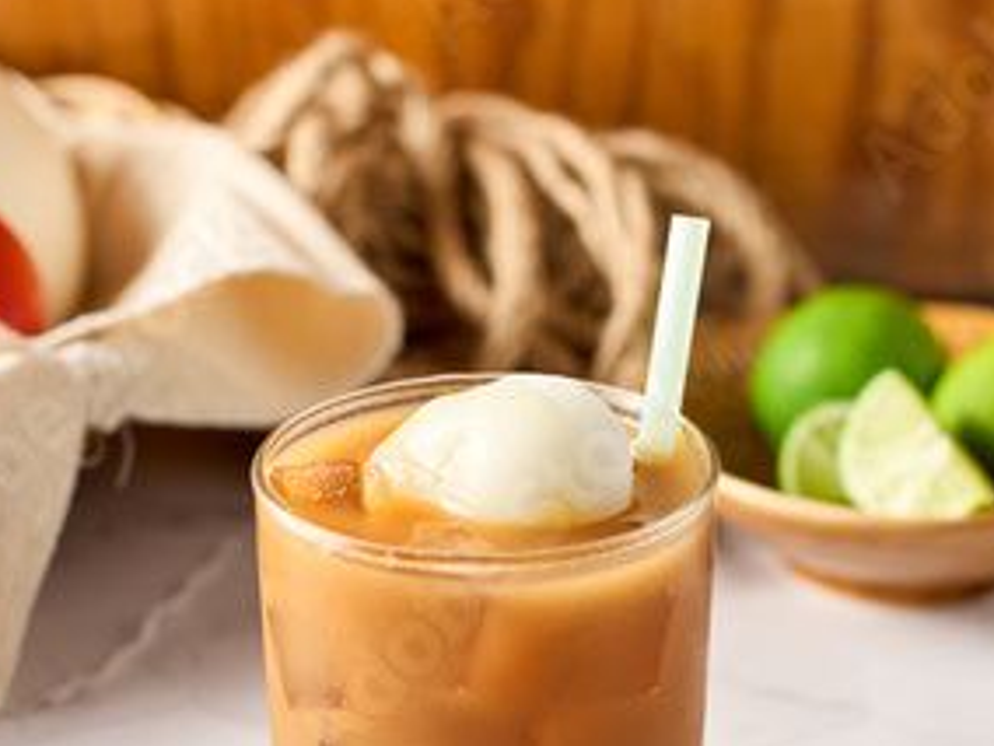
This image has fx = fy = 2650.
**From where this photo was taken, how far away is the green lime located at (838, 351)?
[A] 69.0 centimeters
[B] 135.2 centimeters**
[A] 69.0 centimeters

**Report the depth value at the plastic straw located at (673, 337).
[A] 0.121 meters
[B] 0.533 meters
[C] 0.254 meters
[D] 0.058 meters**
[B] 0.533 meters

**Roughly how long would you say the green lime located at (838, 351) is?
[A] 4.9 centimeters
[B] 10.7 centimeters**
[A] 4.9 centimeters

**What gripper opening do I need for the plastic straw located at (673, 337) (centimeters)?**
0.7 centimeters.

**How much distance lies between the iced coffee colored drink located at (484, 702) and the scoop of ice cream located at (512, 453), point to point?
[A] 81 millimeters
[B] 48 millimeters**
[B] 48 millimeters

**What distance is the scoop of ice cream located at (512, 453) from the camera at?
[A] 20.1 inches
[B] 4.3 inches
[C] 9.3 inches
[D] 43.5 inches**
[A] 20.1 inches

